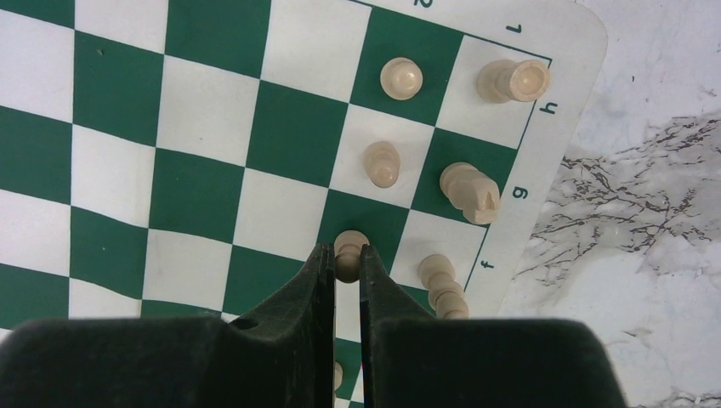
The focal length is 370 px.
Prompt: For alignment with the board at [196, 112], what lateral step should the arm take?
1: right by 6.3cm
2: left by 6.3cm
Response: 2: left by 6.3cm

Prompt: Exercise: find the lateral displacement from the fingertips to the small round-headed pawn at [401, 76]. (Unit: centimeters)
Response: Right by 1.8cm

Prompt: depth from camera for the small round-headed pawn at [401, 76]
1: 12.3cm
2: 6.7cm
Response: 1: 12.3cm

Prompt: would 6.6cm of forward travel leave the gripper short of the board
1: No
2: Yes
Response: 1: No

